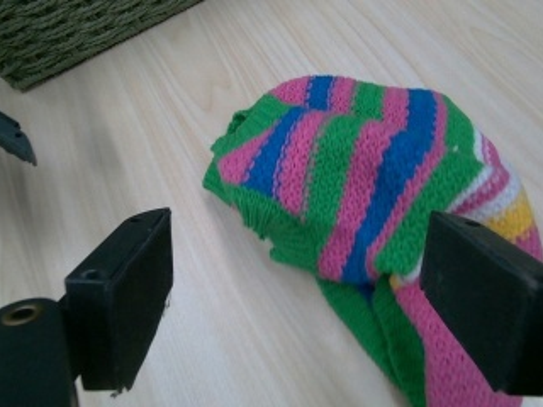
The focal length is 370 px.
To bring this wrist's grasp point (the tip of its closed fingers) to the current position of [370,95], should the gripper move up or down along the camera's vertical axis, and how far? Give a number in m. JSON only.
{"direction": "up", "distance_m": 0.070}

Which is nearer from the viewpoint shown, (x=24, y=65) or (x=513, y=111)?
(x=513, y=111)

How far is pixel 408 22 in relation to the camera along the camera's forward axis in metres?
0.262

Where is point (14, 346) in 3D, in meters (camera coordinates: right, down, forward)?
(-0.038, 0.021, 0.054)

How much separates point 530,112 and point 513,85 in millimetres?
21

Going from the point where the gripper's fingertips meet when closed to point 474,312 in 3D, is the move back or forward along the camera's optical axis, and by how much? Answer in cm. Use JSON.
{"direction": "back", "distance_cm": 3.4}

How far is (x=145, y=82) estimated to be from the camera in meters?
0.283

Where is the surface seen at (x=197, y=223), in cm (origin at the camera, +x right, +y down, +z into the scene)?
(-4.7, 1.2, 23.1)

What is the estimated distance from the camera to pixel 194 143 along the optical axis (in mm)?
254

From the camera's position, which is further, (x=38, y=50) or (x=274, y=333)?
(x=38, y=50)

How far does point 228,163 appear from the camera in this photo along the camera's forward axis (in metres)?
0.178

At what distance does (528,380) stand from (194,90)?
0.256 metres

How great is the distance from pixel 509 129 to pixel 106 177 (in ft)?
0.858

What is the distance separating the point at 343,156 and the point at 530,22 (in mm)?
192

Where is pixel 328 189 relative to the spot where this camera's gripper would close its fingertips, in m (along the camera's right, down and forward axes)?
(0.019, -0.013, 0.051)

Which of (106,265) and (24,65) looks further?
(24,65)

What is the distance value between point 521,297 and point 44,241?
0.267 m

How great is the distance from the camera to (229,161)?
0.177 meters

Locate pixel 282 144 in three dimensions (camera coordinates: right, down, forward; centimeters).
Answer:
(0.5, -2.6, 16.7)

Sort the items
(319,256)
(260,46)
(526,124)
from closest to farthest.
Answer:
(319,256), (526,124), (260,46)

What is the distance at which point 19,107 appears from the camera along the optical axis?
0.971ft

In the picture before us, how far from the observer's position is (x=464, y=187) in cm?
14.8

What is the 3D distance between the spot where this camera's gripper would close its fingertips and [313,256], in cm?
6.8

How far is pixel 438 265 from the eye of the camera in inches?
3.61

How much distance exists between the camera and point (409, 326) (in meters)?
0.179

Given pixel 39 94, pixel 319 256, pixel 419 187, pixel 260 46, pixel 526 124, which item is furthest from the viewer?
pixel 39 94

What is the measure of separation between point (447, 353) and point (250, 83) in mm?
205
